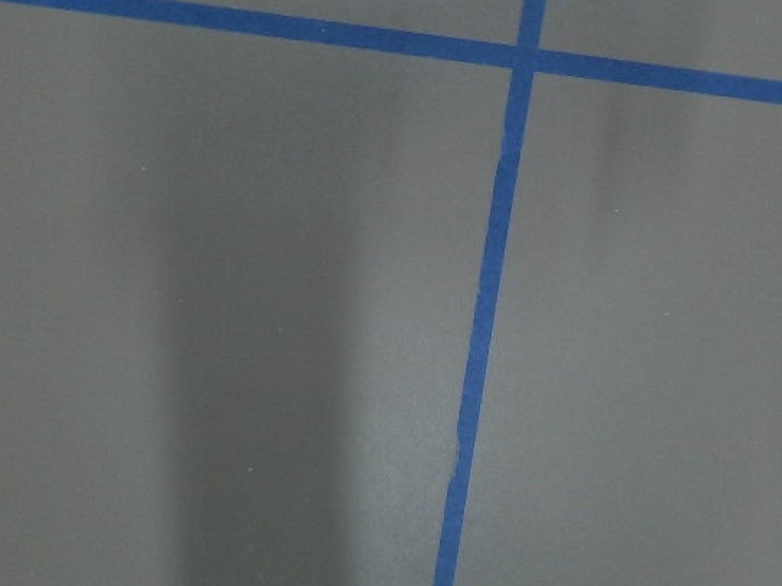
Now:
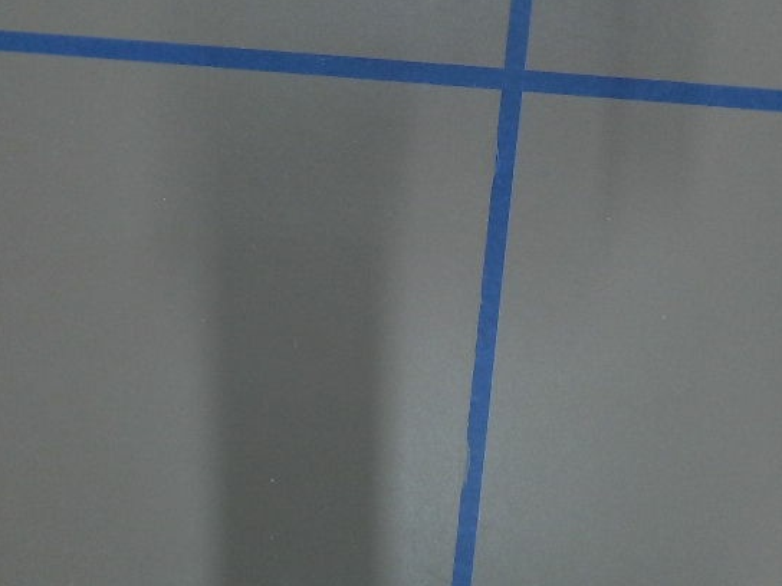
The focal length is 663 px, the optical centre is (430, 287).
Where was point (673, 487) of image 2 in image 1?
[664, 487]
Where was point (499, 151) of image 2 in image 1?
[506, 134]
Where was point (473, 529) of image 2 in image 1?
[459, 523]
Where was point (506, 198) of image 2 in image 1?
[511, 185]
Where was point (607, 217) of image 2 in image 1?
[614, 209]
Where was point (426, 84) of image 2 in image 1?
[432, 58]
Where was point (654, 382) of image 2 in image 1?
[652, 381]
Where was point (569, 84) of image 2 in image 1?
[584, 66]
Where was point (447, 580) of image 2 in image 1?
[430, 575]
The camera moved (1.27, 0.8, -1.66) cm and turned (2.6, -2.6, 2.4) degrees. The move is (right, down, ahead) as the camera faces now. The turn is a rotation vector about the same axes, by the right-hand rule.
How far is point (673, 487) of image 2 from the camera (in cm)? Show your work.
Same point in image 1: (664, 487)
Lens distortion: small
Corrected for the turn = (664, 487) rotated by (-2.6, 2.6, -2.4) degrees = (711, 513)
Parallax in x = 711 - 673 = 38 px
Pixels from centre = 711 - 430 = 281 px
Depth = (focal length * move right - pixels from centre * move ahead) / parallax = (663 * 1.27 - 281 * (-1.66)) / 38 = (842.01 - (-466.46)) / 38 = 1308.47 / 38 = 34.4 cm
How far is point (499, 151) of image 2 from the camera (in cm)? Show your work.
Same point in image 1: (506, 134)
Lens distortion: small
Corrected for the turn = (506, 134) rotated by (-2.6, 2.6, -2.4) degrees = (530, 161)
Parallax in x = 530 - 499 = 31 px
Pixels from centre = 530 - 430 = 100 px
Depth = (focal length * move right - pixels from centre * move ahead) / parallax = (663 * 1.27 - 100 * (-1.66)) / 31 = (842.01 - (-166)) / 31 = 1008.01 / 31 = 32.5 cm
